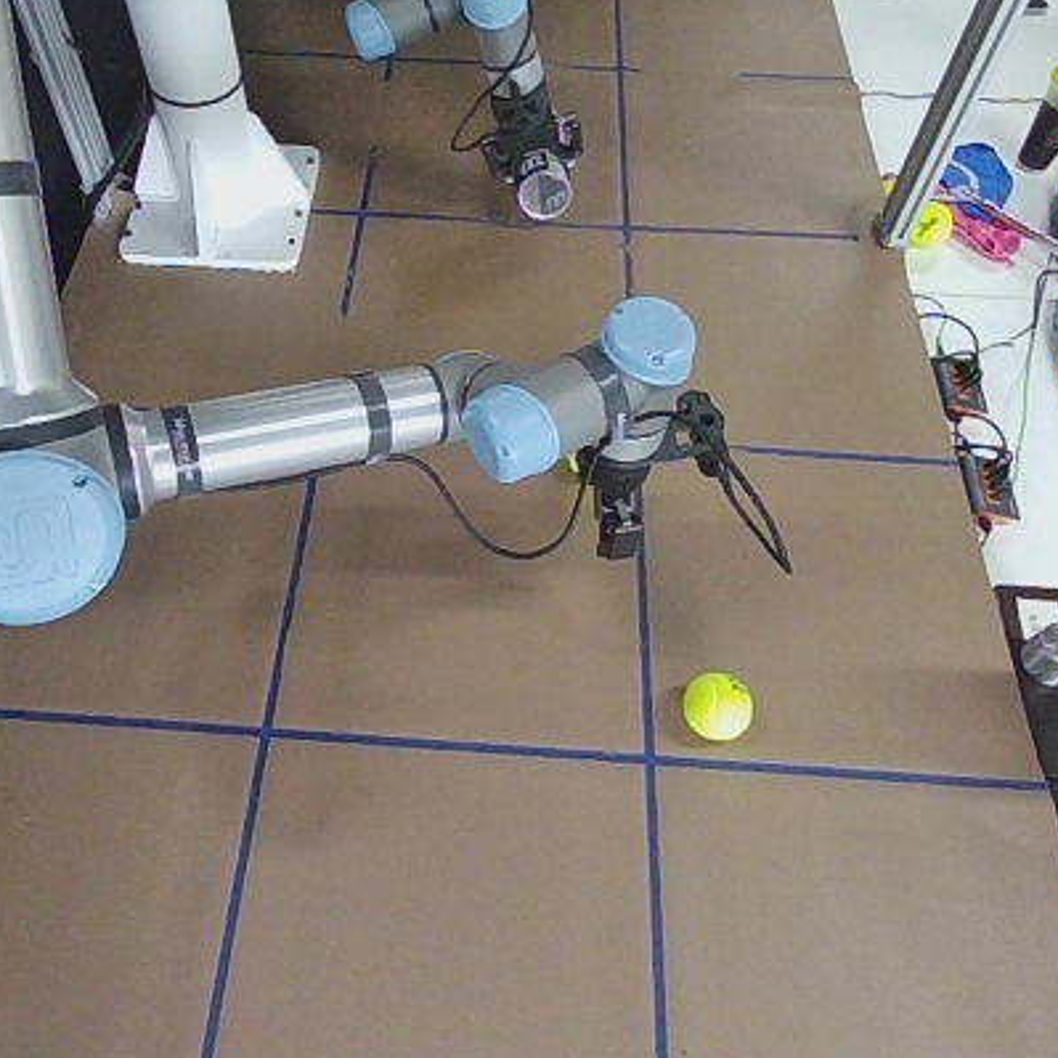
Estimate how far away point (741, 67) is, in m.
1.699
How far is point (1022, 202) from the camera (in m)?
1.636
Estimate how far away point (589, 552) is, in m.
1.148
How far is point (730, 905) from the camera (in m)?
0.927
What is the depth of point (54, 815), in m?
0.974
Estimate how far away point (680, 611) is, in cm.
110.1
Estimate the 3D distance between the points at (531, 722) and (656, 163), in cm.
94.3
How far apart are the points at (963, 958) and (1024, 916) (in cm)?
7.7
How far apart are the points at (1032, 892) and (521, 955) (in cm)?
49.3
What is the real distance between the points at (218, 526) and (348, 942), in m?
0.483
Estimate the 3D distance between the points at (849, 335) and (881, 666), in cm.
49.0
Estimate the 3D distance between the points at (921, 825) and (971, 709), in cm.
14.8
